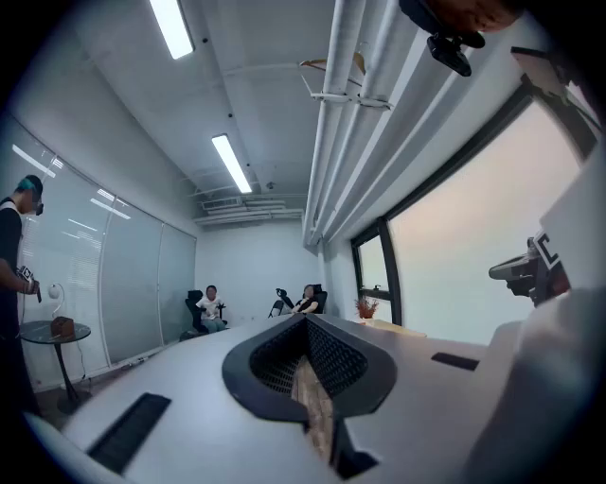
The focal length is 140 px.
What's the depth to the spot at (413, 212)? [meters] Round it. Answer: 1.12 meters
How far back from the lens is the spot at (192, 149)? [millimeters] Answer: 1885 millimeters
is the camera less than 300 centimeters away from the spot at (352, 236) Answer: Yes
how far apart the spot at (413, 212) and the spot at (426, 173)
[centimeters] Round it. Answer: 43 centimeters
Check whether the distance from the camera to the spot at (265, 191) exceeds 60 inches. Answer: Yes
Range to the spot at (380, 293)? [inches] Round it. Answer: 64 inches
